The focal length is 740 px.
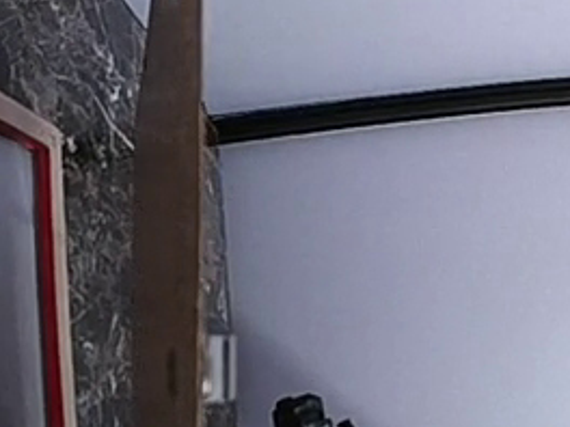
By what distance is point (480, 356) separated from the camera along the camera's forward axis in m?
0.908

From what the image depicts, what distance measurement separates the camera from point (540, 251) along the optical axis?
36.64 inches

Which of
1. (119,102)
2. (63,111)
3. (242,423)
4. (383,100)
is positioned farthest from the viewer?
(383,100)

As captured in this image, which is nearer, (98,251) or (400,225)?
(98,251)

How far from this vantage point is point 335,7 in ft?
2.420

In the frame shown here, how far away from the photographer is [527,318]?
2.994 feet

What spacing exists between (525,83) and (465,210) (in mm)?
193

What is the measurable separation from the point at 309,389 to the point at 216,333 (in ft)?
0.530

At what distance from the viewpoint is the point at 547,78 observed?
3.127 feet

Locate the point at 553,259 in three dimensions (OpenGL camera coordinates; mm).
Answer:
(351, -54, -925)

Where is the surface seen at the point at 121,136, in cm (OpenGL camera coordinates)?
(-12.7, 6.1, -57.2)

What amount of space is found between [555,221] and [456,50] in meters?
0.261

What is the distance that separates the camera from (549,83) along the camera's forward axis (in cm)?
95.3

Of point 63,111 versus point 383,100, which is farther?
point 383,100

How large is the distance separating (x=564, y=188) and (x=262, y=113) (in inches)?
16.40

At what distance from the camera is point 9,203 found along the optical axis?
370 millimetres

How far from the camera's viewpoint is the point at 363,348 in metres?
0.924
